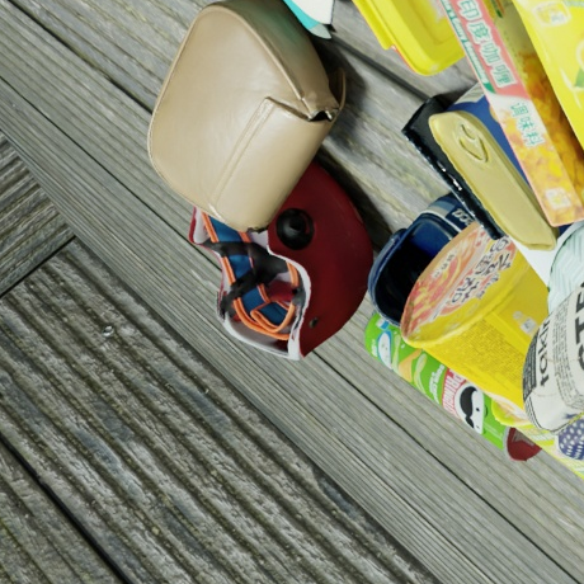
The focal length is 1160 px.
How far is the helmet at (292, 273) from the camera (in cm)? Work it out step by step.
Opposite edges: (317, 164), (293, 359)
Actual span across the line of sight ~ 19.8 cm
Span in the image = sqrt((317 - 293)**2 + (359 - 164)**2) = 196 px
Depth = focal length * actual span / span in the image = 1160 * 19.8 / 196 = 117.2 cm
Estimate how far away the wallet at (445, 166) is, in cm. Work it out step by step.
Opposite edges: (439, 94), (495, 238)
Actual span across the line of sight ~ 10.8 cm
Span in the image = sqrt((495 - 439)**2 + (238 - 94)**2) = 155 px
Depth = focal length * actual span / span in the image = 1160 * 10.8 / 155 = 80.8 cm
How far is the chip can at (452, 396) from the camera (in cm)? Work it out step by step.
Opposite edges: (366, 327), (536, 455)
Actual span across the line of sight ~ 21.9 cm
Span in the image = sqrt((536 - 366)**2 + (455 - 327)**2) = 213 px
Depth = focal length * actual span / span in the image = 1160 * 21.9 / 213 = 119.3 cm
